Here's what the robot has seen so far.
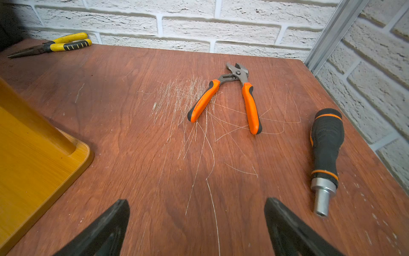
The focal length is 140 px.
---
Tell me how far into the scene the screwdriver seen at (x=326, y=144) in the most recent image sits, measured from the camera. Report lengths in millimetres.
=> 193 mm.
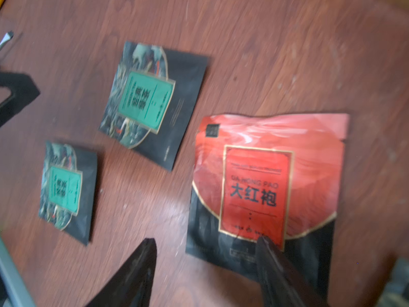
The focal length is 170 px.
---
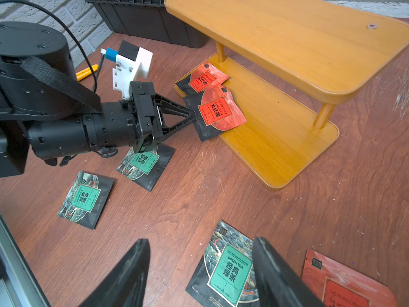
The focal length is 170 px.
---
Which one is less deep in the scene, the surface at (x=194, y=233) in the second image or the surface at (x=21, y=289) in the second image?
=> The surface at (x=194, y=233) in the second image.
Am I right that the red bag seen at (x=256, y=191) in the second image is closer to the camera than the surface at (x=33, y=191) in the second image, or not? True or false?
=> True.
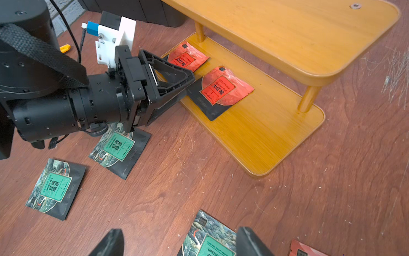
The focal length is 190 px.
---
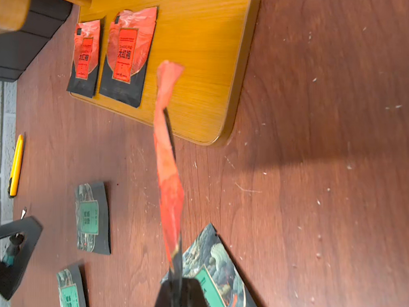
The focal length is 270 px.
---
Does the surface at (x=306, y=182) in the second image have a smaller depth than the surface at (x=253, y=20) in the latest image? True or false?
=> True.
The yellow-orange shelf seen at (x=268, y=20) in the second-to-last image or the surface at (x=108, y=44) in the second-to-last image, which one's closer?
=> The yellow-orange shelf seen at (x=268, y=20) in the second-to-last image.
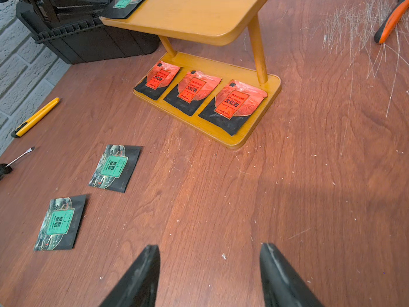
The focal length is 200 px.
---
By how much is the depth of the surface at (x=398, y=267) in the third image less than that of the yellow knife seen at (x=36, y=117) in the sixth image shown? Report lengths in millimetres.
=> 363 mm.
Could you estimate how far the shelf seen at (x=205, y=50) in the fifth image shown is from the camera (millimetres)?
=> 201 mm.
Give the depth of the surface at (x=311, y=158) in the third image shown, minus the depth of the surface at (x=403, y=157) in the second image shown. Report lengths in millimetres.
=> 174 mm.
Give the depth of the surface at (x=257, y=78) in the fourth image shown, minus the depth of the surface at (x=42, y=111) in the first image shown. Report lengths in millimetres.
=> 107 mm.
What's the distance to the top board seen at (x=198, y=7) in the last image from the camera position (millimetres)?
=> 223 mm.
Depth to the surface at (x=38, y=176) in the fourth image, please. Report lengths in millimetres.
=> 291 mm.
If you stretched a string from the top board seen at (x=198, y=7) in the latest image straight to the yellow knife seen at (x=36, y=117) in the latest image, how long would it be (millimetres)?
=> 567 mm.
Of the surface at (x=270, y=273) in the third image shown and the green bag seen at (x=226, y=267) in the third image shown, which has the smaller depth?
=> The surface at (x=270, y=273) in the third image shown.
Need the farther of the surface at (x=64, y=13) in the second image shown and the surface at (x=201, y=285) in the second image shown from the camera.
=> The surface at (x=64, y=13) in the second image shown.
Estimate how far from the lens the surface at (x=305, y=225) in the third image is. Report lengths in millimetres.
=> 223 mm.
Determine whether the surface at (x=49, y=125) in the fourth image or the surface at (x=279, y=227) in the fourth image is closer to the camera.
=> The surface at (x=49, y=125) in the fourth image.
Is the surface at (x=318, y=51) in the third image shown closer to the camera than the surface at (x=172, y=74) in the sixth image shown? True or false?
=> True.
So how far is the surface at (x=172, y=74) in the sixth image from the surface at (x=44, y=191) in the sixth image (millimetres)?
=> 334 mm.
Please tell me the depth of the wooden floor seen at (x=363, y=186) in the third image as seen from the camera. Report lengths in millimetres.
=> 230 mm.
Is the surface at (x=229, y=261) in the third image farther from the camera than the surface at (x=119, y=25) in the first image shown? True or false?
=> False.
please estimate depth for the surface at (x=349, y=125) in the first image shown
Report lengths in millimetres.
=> 262 mm.
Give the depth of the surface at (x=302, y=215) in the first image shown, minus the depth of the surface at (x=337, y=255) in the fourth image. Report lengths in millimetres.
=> -54 mm.
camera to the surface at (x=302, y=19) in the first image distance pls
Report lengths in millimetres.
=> 348 mm.
